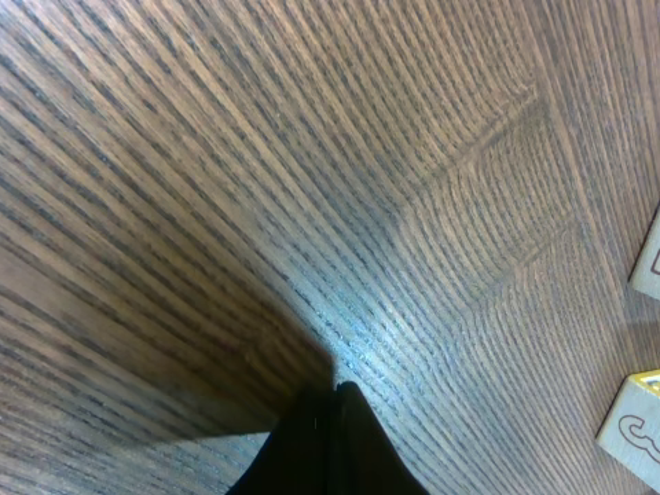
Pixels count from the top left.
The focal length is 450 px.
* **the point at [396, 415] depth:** 112 mm
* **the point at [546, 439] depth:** 151 mm
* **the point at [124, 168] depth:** 64 mm
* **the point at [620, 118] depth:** 105 mm
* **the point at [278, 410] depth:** 94 mm
